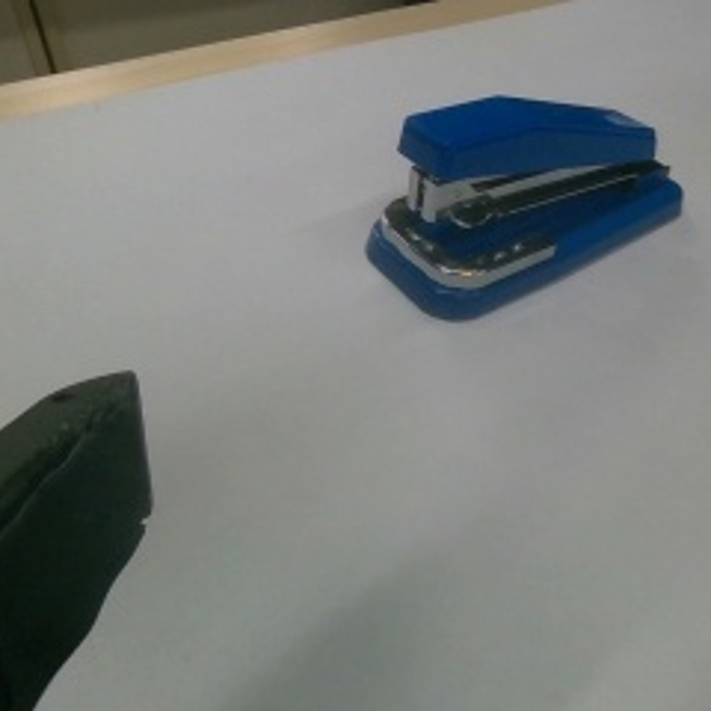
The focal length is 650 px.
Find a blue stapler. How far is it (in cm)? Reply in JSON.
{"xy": [540, 185], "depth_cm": 23.7}
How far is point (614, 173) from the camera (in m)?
0.252
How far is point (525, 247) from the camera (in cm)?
22.7
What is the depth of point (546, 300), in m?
0.230
